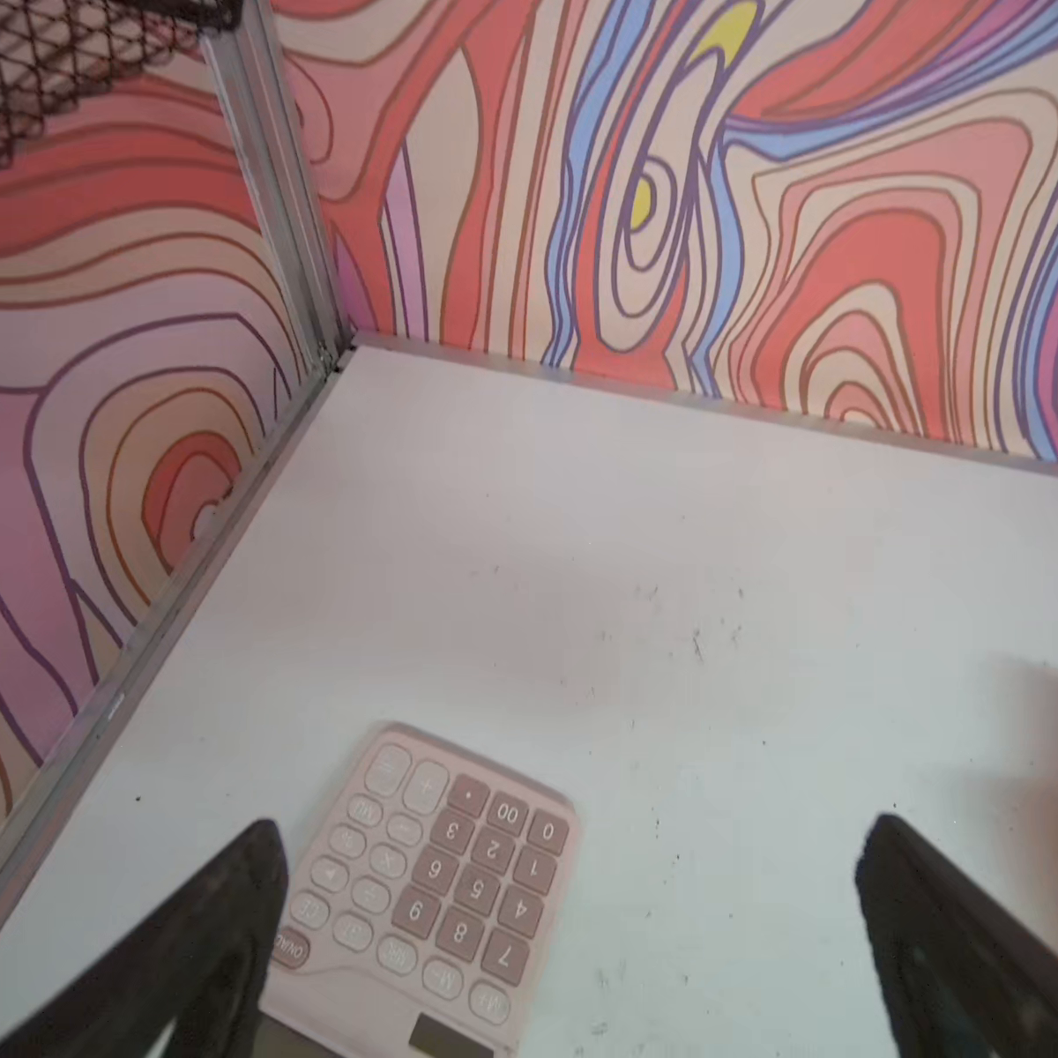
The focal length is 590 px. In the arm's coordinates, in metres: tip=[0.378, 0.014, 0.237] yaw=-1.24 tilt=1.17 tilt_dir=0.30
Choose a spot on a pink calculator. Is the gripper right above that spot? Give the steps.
Pink calculator: pixel (450, 880)
Where the gripper would land: (524, 982)
Error right in the image ≈ -0.035 m
Error up in the image ≈ 0.035 m
Image right, in the arm's axes = (cos(yaw), sin(yaw)) = (cos(-1.24), sin(-1.24)) = (0.325, -0.946)
Image up, in the arm's axes = (-sin(yaw), cos(yaw)) = (0.946, 0.325)
Move = error right × image right + error up × image up = -0.035 × (0.325, -0.946) + 0.035 × (0.946, 0.325) = (0.022, 0.044) m
New position = tip + move = (0.378, 0.014) + (0.022, 0.044) = (0.400, 0.058) m
Distance to move = √(0.022² + 0.044²) = 0.049 m
Lined up (within 0.02 m)? 0.049 ≥ 0.02, so no
